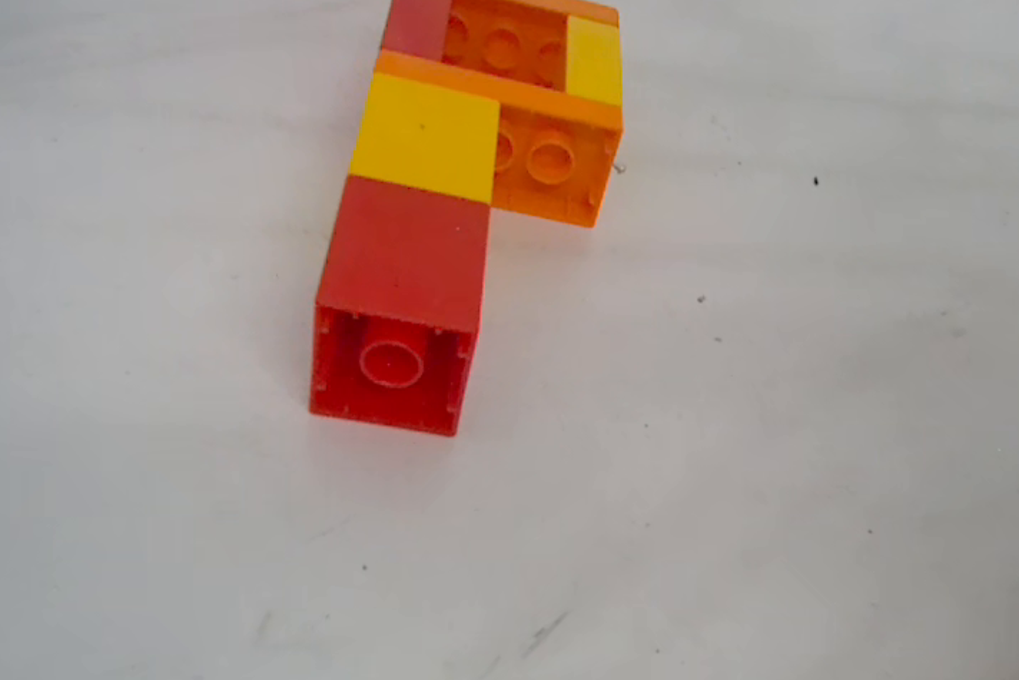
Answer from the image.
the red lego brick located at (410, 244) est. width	0.03 metres.
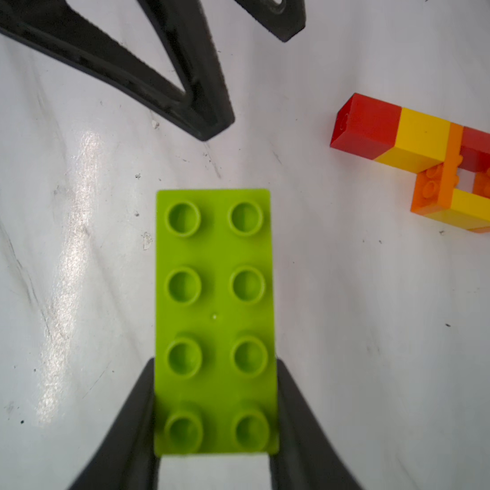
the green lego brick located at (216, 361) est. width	0.03 metres.
